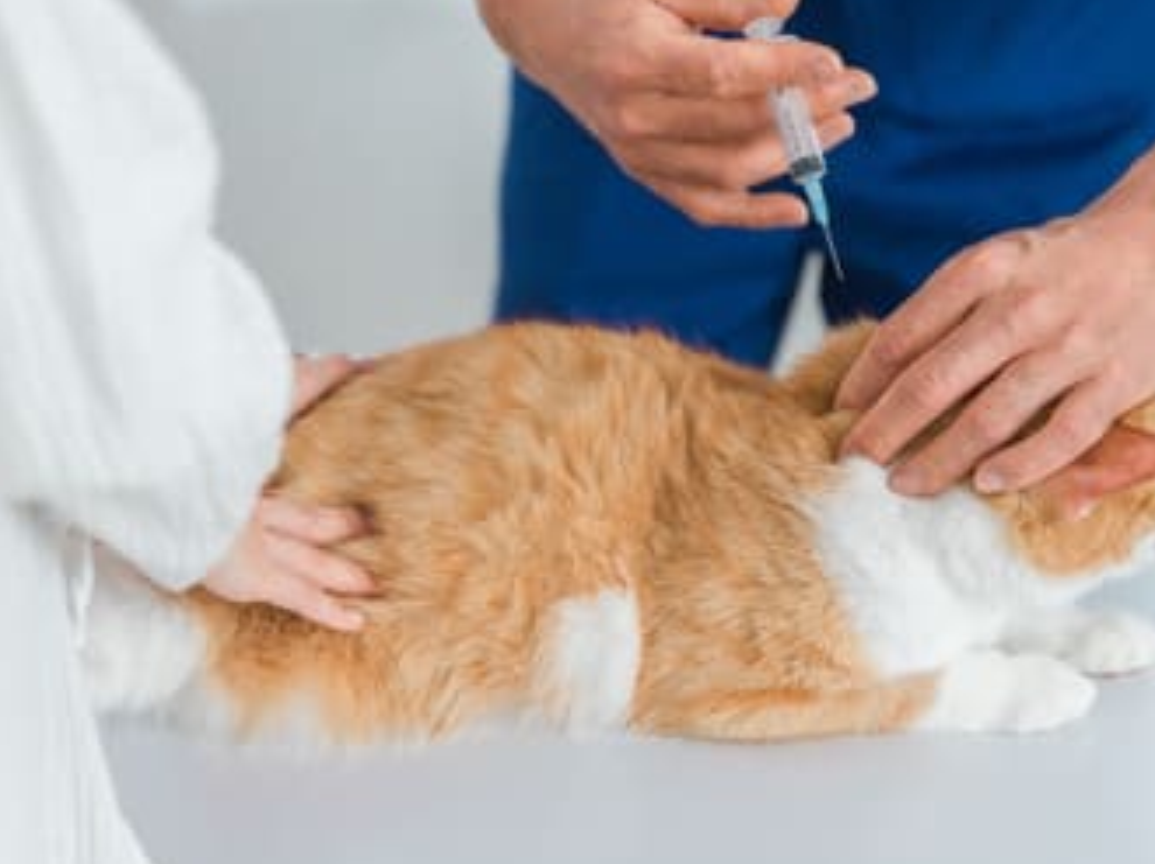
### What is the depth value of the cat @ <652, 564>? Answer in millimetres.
1219 millimetres

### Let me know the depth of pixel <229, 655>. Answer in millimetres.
1200 millimetres

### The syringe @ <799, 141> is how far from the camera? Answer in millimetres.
1245 millimetres

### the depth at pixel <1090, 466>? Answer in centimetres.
119.1 centimetres

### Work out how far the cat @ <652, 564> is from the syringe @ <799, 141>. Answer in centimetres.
17.6 centimetres

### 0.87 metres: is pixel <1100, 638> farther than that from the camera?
yes

